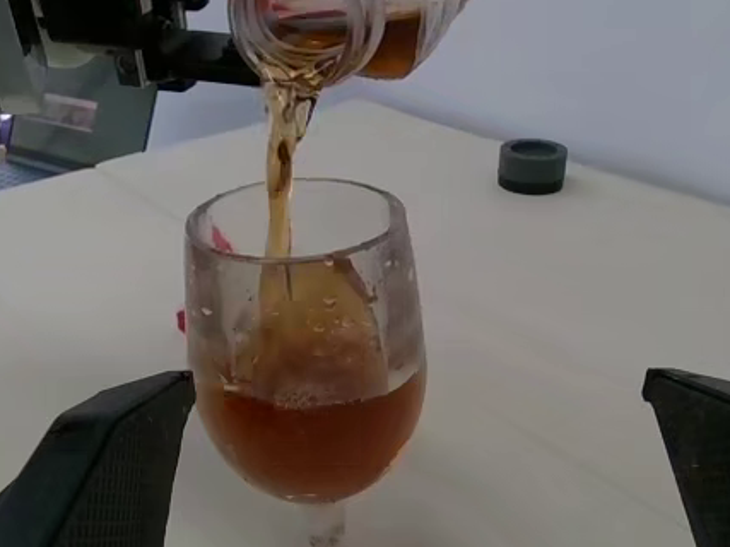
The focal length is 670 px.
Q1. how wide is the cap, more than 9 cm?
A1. Nope.

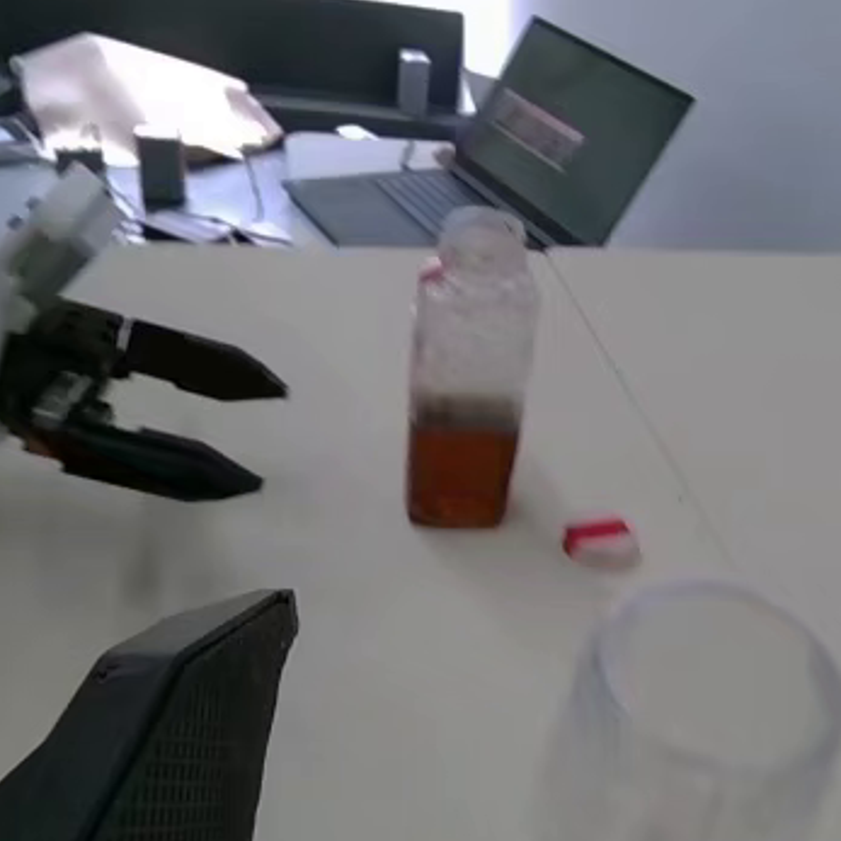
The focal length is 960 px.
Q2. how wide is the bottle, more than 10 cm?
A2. Nope.

